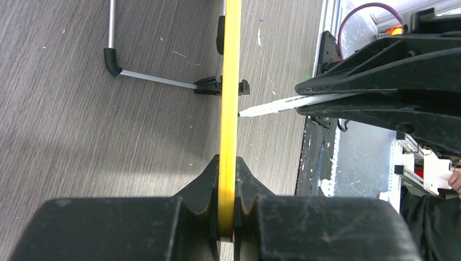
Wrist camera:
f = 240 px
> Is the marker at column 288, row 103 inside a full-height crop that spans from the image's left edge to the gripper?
no
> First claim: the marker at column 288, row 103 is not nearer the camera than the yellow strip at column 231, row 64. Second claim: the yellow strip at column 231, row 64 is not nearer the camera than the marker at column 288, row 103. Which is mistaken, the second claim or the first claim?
the second claim
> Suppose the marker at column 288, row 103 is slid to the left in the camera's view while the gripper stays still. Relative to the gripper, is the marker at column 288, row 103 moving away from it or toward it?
toward it
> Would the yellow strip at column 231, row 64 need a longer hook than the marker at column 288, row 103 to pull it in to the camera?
no
